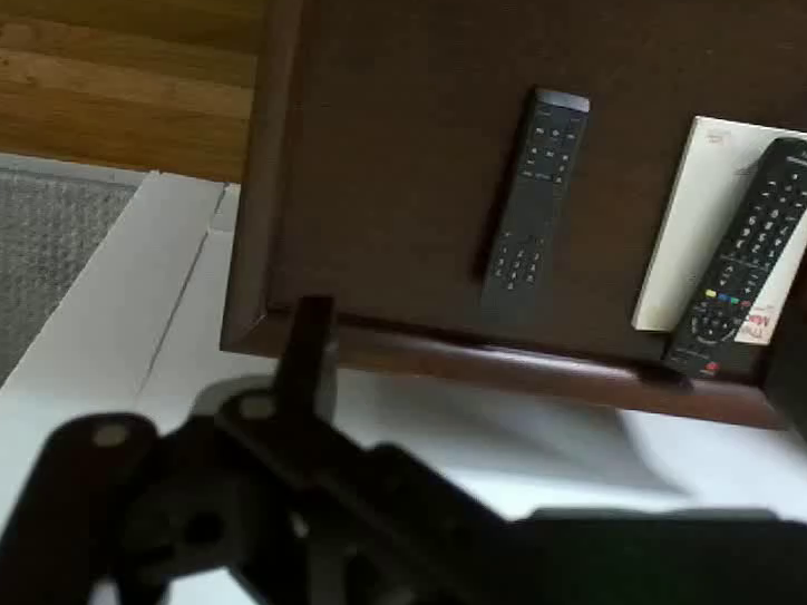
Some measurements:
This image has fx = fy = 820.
- To get the grey remote at column 535, row 198 sliding toward the book, which side of it do I hit, right or left, camera view?
= left
- If a scanner read the photo column by column starting from the left, which would it reach first: the grey remote at column 535, row 198 or the black remote at column 746, row 253?
= the grey remote
